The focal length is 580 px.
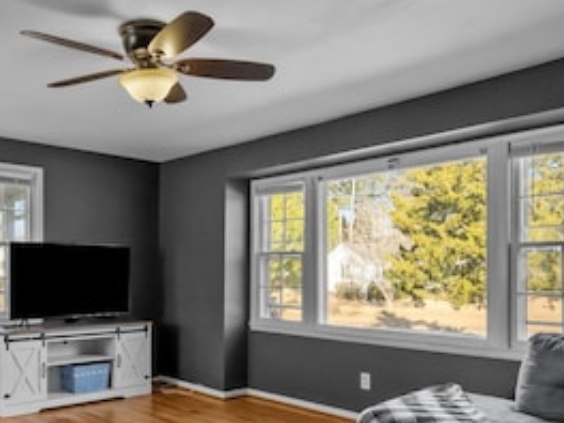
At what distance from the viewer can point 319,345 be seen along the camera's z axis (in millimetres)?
5090

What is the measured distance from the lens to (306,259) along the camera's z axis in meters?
5.32

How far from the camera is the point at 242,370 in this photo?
18.6 feet

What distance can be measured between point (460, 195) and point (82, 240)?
3566 millimetres

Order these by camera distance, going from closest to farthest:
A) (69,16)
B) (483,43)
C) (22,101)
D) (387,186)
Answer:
(69,16)
(483,43)
(22,101)
(387,186)

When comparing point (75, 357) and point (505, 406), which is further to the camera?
point (75, 357)

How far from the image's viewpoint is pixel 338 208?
5215 mm

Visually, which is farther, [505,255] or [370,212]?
[370,212]

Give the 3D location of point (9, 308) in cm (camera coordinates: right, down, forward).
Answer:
(-241, 86, 474)

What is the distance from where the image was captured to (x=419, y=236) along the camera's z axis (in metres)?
4.64

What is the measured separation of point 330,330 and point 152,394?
1.97 meters

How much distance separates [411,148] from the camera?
468cm

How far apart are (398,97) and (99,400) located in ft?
12.2

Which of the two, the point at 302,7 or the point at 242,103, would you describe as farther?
the point at 242,103

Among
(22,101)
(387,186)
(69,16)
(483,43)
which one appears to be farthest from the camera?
(387,186)

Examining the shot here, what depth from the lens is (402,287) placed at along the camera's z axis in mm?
4688

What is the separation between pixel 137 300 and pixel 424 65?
3.94 metres

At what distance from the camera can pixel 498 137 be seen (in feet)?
13.8

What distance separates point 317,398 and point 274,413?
404mm

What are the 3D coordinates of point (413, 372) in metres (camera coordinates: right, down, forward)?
(0.97, 1.24, 4.43)

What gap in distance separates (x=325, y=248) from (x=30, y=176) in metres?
2.87

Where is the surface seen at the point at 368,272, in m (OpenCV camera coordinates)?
(0.69, 0.53, 4.93)

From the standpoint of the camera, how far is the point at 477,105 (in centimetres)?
408
